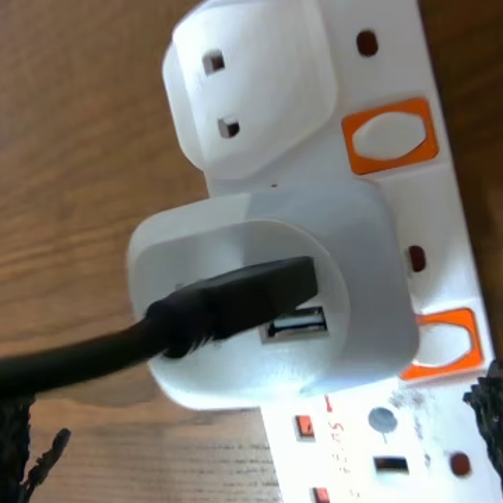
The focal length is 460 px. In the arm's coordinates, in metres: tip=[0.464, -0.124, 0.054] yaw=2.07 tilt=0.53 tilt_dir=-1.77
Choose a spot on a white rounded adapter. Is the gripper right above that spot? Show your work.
White rounded adapter: at (338, 347)
Going straight down, the gripper lands at: (246, 404)
Gap right in the picture ≈ 0.020 m
Gap up in the picture ≈ 0.015 m
Picture right, in the arm's axes = (cos(yaw), sin(yaw)) = (cos(2.07), sin(2.07)) = (-0.479, 0.878)
Picture up, in the arm's axes = (-sin(yaw), cos(yaw)) = (-0.878, -0.479)
Move = gap right × picture right + gap up × picture up = 0.020 × (-0.479, 0.878) + 0.015 × (-0.878, -0.479) = (-0.023, 0.010) m
Target = tip + move = (0.464, -0.124) + (-0.023, 0.010) = (0.441, -0.114) m
Distance to move = √((-0.023)² + 0.010²) = 0.025 m
Lined up (within 0.02 m)? 0.025 ≥ 0.02, so no
